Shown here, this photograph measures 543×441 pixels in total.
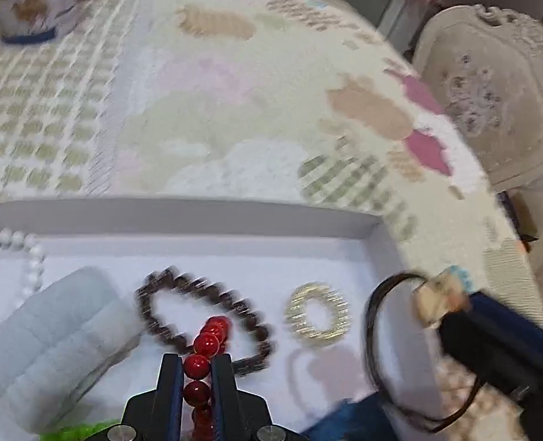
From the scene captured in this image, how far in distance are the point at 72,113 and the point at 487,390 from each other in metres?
0.425

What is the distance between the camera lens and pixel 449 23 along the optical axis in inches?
29.75

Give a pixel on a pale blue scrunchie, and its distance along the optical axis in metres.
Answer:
[58,337], 0.130 metres

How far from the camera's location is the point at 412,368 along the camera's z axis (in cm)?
21.3

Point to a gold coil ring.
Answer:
(318,310)

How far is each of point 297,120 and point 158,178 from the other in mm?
158

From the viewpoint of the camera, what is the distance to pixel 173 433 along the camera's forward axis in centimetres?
7.3

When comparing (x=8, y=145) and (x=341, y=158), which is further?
(x=341, y=158)

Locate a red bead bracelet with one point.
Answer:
[207,341]

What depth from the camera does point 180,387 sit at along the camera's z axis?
0.306 ft

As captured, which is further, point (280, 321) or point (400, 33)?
point (400, 33)

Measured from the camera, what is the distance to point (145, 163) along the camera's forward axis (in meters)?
0.253

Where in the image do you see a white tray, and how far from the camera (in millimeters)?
[139,216], 204 millimeters

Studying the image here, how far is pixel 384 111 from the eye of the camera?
42.4cm

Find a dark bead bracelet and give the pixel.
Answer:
[250,319]

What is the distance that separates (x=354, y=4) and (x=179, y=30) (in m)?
2.498

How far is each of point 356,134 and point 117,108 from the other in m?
0.235

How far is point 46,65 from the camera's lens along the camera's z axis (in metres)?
0.293

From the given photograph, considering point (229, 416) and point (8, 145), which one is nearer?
point (229, 416)

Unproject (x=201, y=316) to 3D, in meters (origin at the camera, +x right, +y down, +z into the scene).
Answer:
(-0.039, 0.055, 0.198)

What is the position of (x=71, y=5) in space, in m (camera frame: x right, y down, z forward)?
(-0.214, -0.267, 0.322)

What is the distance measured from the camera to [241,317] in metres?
0.202
